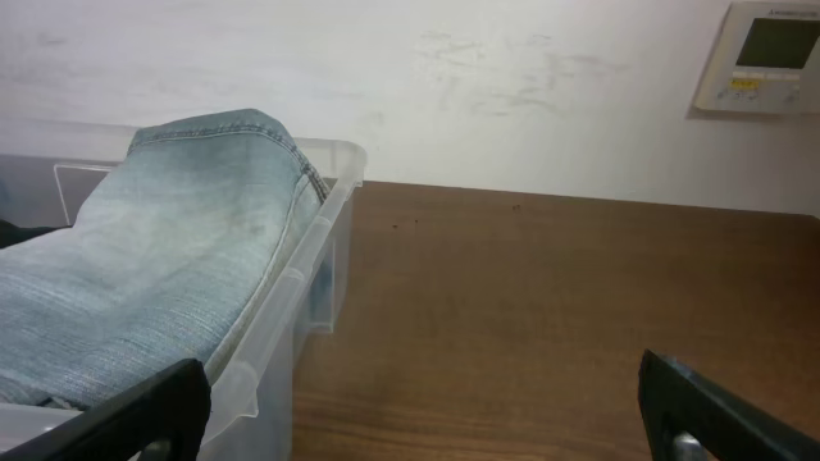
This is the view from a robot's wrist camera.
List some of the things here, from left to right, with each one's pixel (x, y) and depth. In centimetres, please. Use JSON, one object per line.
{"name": "clear plastic bin", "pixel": [48, 169], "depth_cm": 38.0}
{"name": "white wall thermostat", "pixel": [765, 58], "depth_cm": 50.1}

